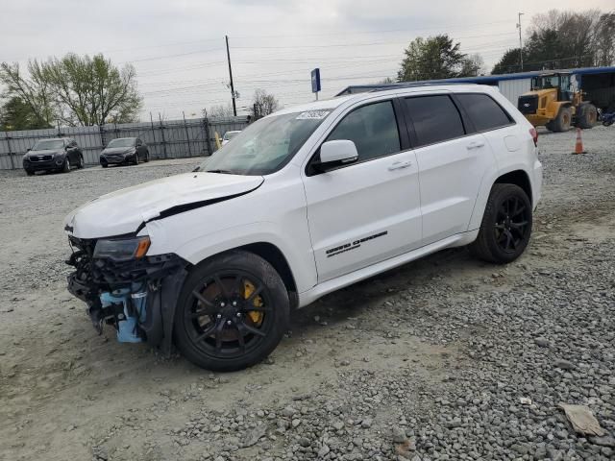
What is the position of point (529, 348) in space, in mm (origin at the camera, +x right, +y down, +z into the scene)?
(1512, 800, 3471)

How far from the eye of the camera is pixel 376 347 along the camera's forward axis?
371 cm

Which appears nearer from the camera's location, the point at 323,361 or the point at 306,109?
the point at 323,361

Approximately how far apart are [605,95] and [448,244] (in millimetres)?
35770

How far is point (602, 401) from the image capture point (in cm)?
280

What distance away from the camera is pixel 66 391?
3430 mm

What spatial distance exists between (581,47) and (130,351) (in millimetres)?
77058

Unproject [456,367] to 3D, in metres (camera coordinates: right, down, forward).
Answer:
(0.97, 0.89, 3.32)

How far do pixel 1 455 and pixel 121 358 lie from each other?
1126 millimetres

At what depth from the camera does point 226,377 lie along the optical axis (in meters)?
3.42

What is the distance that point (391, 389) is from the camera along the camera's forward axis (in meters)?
3.13

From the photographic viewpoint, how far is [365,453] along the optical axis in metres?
2.58

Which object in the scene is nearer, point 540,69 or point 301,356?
point 301,356

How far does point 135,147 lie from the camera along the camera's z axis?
1021 inches

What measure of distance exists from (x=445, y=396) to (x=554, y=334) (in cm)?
115

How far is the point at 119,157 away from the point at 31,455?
23850 mm

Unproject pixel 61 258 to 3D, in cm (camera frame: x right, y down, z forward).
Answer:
(-323, 37, 672)

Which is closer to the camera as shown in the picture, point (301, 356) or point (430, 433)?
point (430, 433)

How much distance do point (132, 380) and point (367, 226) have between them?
6.69 feet

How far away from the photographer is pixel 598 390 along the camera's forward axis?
291 cm

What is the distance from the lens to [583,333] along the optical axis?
3.59 metres

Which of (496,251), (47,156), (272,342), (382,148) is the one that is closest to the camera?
(272,342)

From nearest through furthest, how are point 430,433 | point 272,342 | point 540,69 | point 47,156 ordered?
point 430,433 → point 272,342 → point 47,156 → point 540,69
